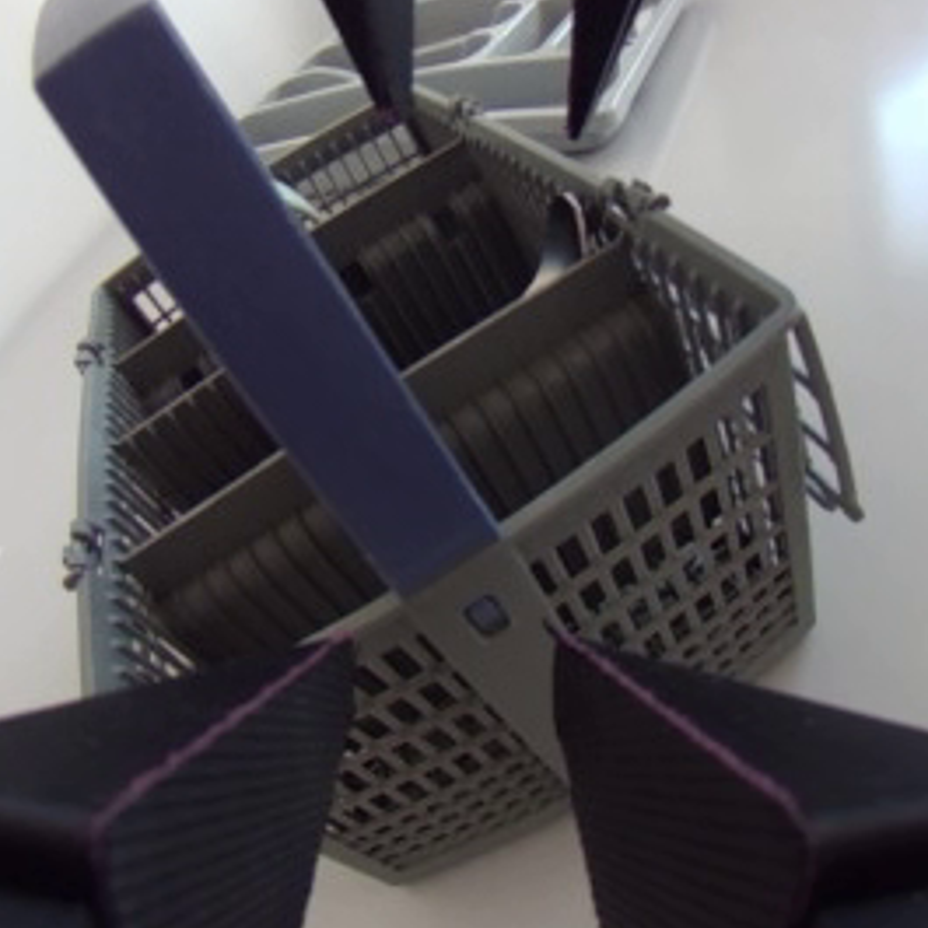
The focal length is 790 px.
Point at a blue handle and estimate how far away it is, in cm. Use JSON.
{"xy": [145, 120], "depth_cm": 7.0}
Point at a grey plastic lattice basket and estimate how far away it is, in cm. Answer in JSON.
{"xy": [197, 579], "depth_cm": 17.8}
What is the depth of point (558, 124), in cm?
41.5
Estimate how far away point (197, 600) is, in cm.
17.8
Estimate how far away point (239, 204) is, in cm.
7.7
